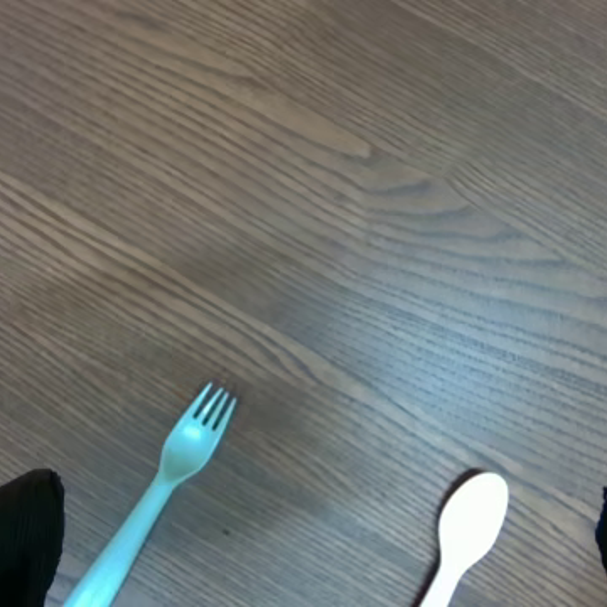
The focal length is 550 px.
If the end effector wanted to touch the spoon, how should it shift along each of its own axes (centimeters)? Reply in plain English.
To bring the fingertips to the spoon, the gripper must move 7.8cm right, 16.6cm down and 15.3cm forward.
Should the hand be moved left or right to match up with the fork? Reply in plain English.
In the photo, the fork is found to the left of the gripper.
How far in front of the tool tip does the fork sit along the approach axis, ignoring sideways offset (centimeters)? Reply in plain English.
Along where the gripper points, the separation between its tips and the fork is 16.6cm.
